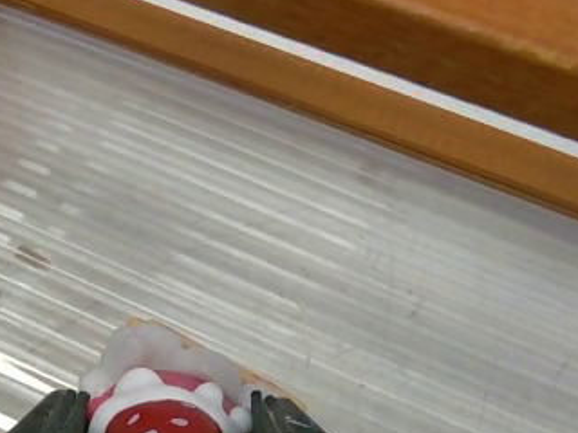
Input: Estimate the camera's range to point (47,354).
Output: Point (47,354) sits about 20.7cm away.
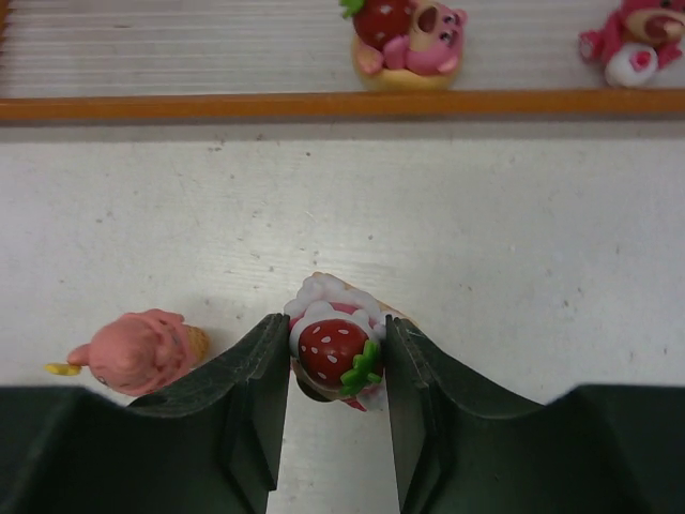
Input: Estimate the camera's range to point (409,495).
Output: Point (409,495) sits about 9.3cm away.
